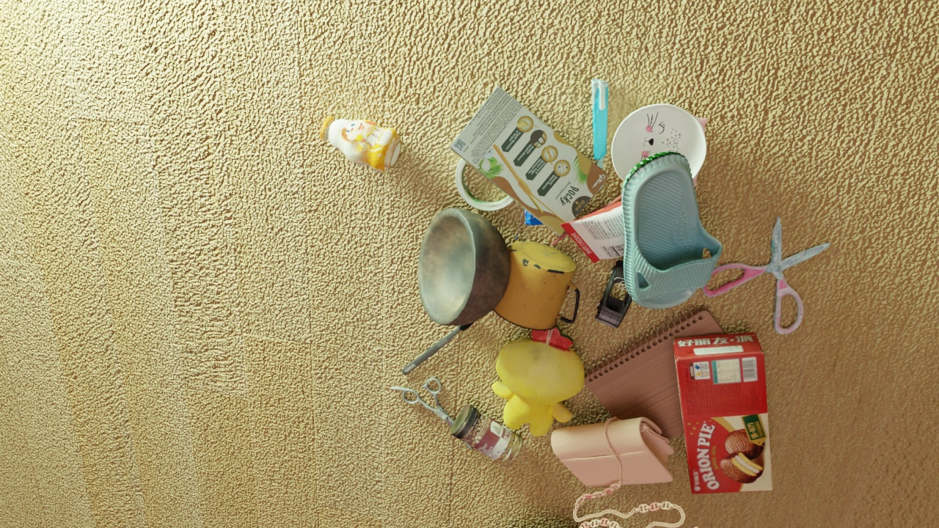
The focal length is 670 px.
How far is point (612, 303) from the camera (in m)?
0.922
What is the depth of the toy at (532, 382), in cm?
101.3
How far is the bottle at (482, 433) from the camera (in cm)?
107.7
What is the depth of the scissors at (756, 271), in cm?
91.8
